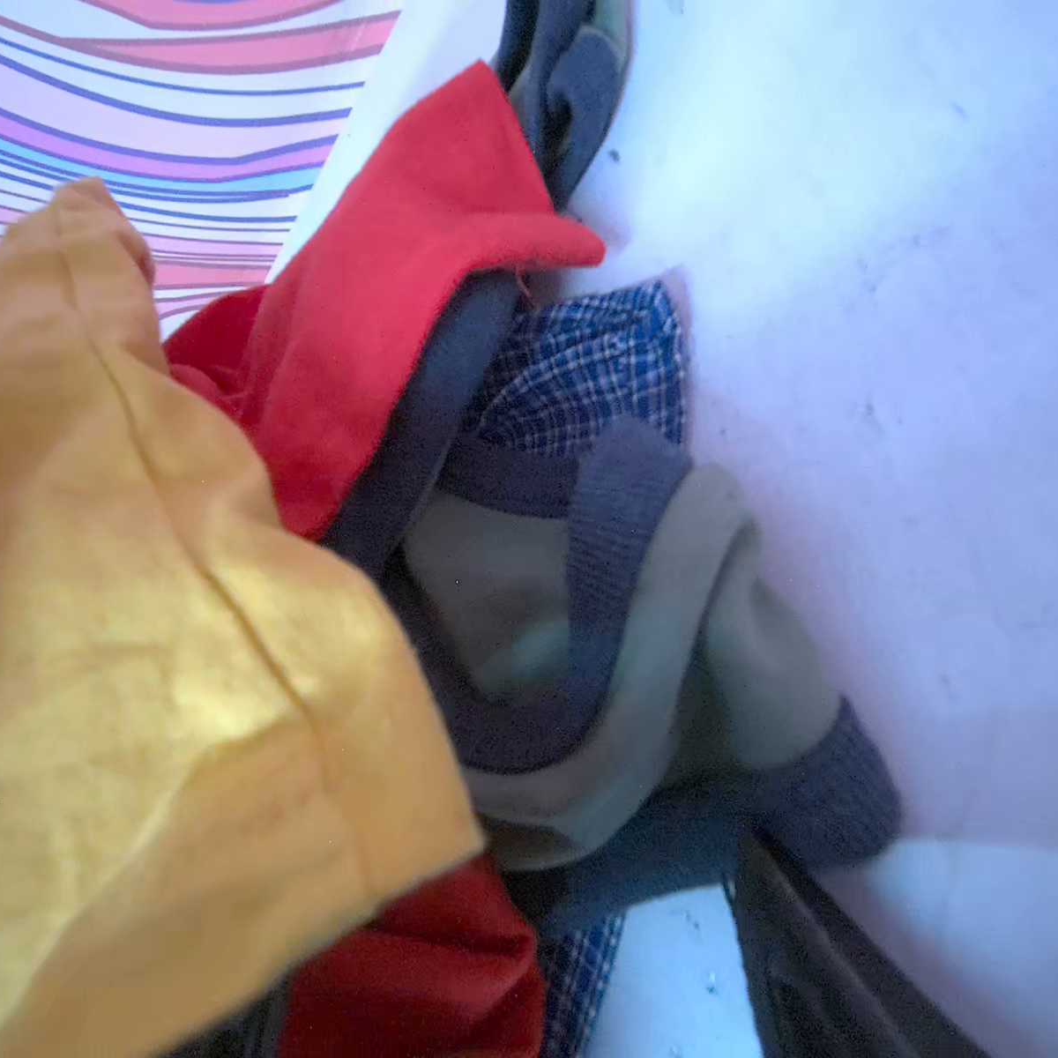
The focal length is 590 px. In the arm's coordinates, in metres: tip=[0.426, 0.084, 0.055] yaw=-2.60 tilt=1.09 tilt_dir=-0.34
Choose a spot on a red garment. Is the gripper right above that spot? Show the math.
Red garment: at (443, 211)
Spot straight below the gripper: (575, 850)
Offset right in the picture ≈ -0.010 m
Offset up in the picture ≈ 0.123 m
Picture right, in the arm's axes = (cos(yaw), sin(yaw)) = (cos(-2.60), sin(-2.60)) = (-0.857, -0.516)
Picture up, in the arm's axes = (-sin(yaw), cos(yaw)) = (0.516, -0.857)
Move = offset right × picture right + offset up × picture up = -0.010 × (-0.857, -0.516) + 0.123 × (0.516, -0.857) = (0.072, -0.100) m
Target = tip + move = (0.426, 0.084) + (0.072, -0.100) = (0.498, -0.016) m
Distance to move = √(0.072² + (-0.100)²) = 0.123 m
Lined up (within 0.02 m)? 0.123 ≥ 0.02, so no
